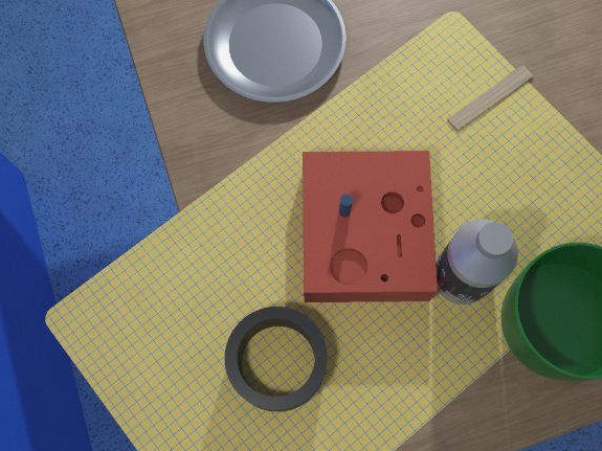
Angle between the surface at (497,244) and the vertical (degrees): 90 deg
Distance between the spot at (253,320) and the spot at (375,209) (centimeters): 16.8 cm
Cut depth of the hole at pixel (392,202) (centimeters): 1.3 cm
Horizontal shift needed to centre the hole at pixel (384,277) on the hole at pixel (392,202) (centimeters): 8.0 cm
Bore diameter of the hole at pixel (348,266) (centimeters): 3.8 cm
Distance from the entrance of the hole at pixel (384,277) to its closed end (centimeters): 1.5 cm
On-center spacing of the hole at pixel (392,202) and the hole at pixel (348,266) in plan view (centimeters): 8.2 cm
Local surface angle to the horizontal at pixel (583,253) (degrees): 88 deg
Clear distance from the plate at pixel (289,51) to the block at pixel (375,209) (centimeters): 7.8 cm
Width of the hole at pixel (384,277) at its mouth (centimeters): 0.8 cm
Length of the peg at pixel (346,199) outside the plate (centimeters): 3.6 cm
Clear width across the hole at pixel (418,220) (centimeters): 1.5 cm
